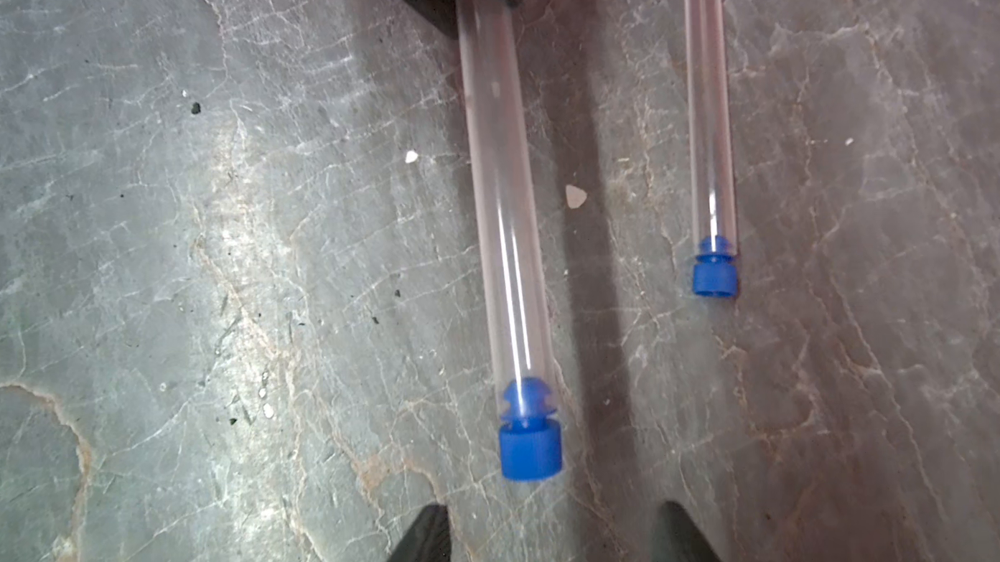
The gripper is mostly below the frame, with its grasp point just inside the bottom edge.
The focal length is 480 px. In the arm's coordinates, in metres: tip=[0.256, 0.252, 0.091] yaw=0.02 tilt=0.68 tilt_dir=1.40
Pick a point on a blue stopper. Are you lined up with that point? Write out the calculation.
Blue stopper: at (531, 435)
Going straight down, the gripper lands at: (515, 466)
Gap right in the image ≈ -0.002 m
Gap up in the image ≈ 0.017 m
Image right, in the arm's axes = (cos(yaw), sin(yaw)) = (cos(0.02), sin(0.02)) = (1.000, 0.020)
Image up, in the arm's axes = (-sin(yaw), cos(yaw)) = (-0.020, 1.000)
Move = gap right × image right + gap up × image up = -0.002 × (1.000, 0.020) + 0.017 × (-0.020, 1.000) = (-0.002, 0.017) m
New position = tip + move = (0.256, 0.252) + (-0.002, 0.017) = (0.254, 0.269) m
Distance to move = √((-0.002)² + 0.017²) = 0.017 m
Lined up (within 0.02 m)? 0.017 < 0.02, so yes
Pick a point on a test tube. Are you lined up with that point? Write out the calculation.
Test tube: at (708, 100)
Going straight down, the gripper lands at: (515, 466)
Gap right in the image ≈ 0.075 m
Gap up in the image ≈ 0.132 m
Image right, in the arm's axes = (cos(yaw), sin(yaw)) = (cos(0.02), sin(0.02)) = (1.000, 0.020)
Image up, in the arm's axes = (-sin(yaw), cos(yaw)) = (-0.020, 1.000)
Move = gap right × image right + gap up × image up = 0.075 × (1.000, 0.020) + 0.132 × (-0.020, 1.000) = (0.072, 0.134) m
New position = tip + move = (0.256, 0.252) + (0.072, 0.134) = (0.328, 0.386) m
Distance to move = √(0.072² + 0.134²) = 0.152 m
Lined up (within 0.02 m)? 0.152 ≥ 0.02, so no
